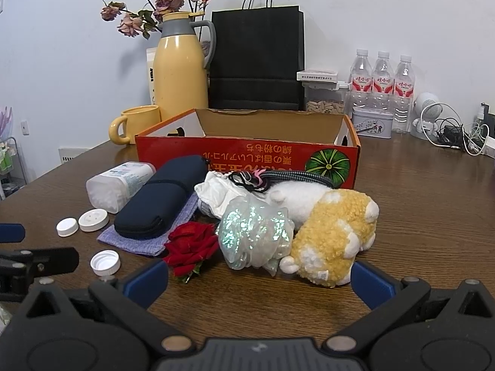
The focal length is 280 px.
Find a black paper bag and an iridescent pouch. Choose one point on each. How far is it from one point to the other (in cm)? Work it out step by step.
Black paper bag: pixel (258, 59), depth ≈ 68.4 cm
Iridescent pouch: pixel (254, 230), depth ≈ 21.5 cm
Gap across the image ≈ 38.7 cm
Depth gap = 68.4 - 21.5 = 46.9 cm
Distance = sqrt(gap across the image^2 + depth gap^2) = sqrt(38.7^2 + 46.9^2) = 60.8 cm
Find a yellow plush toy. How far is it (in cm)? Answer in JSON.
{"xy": [335, 236], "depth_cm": 20.9}
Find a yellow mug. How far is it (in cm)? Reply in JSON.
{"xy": [135, 125], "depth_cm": 59.0}
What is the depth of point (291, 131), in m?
0.574
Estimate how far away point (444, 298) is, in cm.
7.5
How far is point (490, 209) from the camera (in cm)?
33.2
